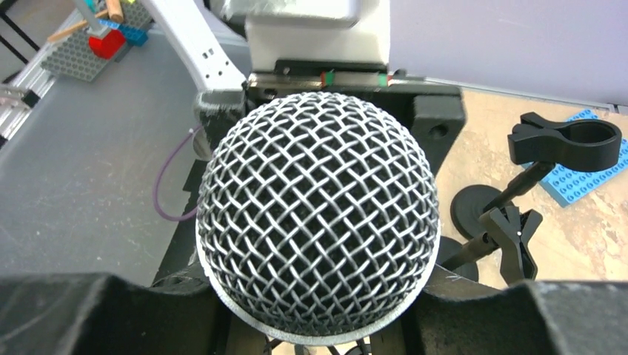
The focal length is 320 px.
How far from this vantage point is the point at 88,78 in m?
0.67

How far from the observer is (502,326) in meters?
0.04

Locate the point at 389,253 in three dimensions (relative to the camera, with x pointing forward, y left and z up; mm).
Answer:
(66, -14, -15)

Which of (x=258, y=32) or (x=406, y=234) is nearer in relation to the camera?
(x=406, y=234)

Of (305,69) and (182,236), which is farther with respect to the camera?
(182,236)

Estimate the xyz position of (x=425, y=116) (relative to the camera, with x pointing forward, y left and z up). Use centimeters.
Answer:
(13.0, -4.3, 2.7)

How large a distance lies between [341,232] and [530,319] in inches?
1.33

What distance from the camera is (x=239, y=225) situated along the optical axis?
0.217ft

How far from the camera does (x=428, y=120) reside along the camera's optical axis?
132 millimetres

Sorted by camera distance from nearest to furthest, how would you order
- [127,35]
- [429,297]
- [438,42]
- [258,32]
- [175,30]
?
[429,297], [258,32], [175,30], [438,42], [127,35]

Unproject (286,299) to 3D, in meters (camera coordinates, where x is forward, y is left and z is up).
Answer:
(0.067, 0.007, -0.024)

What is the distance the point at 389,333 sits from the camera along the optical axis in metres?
0.09

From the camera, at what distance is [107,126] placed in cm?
63.2

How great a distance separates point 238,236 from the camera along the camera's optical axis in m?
0.07

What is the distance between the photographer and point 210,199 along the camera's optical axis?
72mm

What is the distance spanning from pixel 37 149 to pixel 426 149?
2.471 ft

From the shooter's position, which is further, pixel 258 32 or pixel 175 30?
pixel 175 30

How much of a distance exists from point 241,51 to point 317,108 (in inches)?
29.13

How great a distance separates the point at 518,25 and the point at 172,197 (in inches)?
27.68

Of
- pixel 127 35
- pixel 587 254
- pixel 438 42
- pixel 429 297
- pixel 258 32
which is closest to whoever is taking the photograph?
pixel 429 297

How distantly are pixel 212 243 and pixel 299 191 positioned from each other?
25 millimetres

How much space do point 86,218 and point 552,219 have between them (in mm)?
799

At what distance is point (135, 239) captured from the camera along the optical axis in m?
0.53
